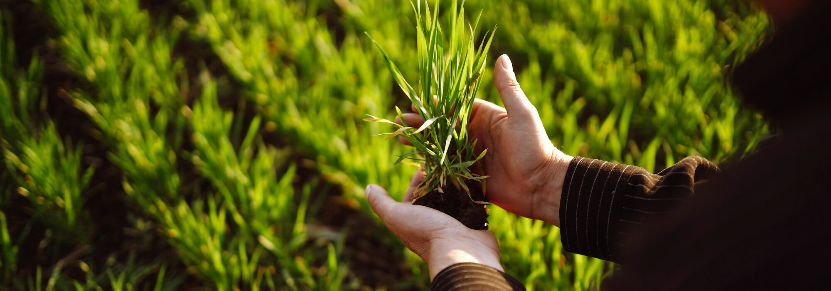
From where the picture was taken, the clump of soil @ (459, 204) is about 46.2 cm away.
